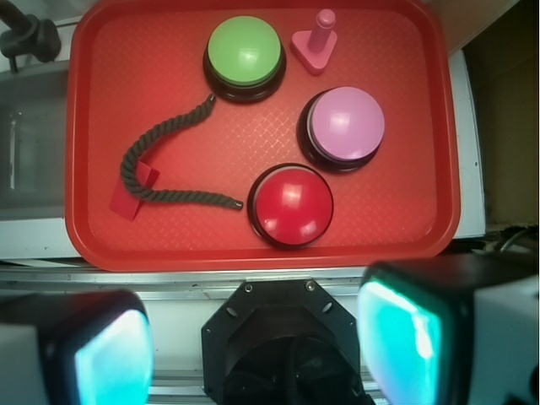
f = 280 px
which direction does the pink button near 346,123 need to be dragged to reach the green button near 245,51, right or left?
left
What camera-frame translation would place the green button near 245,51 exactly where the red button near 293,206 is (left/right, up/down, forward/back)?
45mm right; 148mm down; 2mm back
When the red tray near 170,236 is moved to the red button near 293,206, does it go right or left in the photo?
right
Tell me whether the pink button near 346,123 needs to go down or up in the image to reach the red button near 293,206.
down
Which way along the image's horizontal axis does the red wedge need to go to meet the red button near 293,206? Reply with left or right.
right
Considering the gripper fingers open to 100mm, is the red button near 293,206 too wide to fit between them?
nope
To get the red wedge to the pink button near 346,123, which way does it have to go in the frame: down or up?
up
